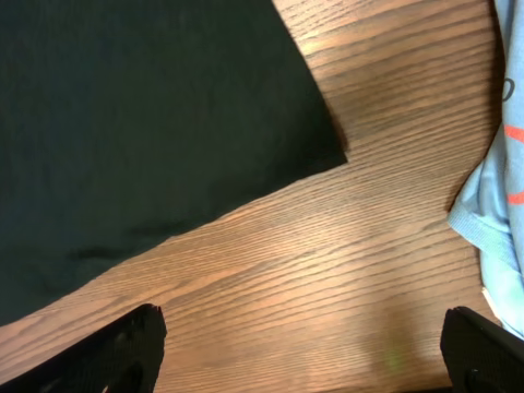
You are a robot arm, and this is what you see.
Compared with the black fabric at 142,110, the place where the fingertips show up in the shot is lower.
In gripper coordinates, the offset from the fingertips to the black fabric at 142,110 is 12.3 centimetres left, 1.8 centimetres up and 19.8 centimetres forward.
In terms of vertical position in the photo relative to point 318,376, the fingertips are further up.
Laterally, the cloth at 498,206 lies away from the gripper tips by 13.9 centimetres right.
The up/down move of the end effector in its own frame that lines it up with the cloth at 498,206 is 4.1 centimetres down.
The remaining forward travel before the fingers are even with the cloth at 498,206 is 15.5 centimetres.
